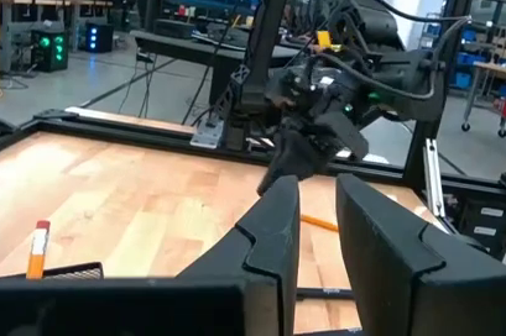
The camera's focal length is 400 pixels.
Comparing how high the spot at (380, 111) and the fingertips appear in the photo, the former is higher.
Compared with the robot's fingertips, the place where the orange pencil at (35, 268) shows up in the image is lower.
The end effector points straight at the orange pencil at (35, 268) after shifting 147 mm left and 101 mm down.
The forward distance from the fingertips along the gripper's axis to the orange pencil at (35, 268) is 84 mm.
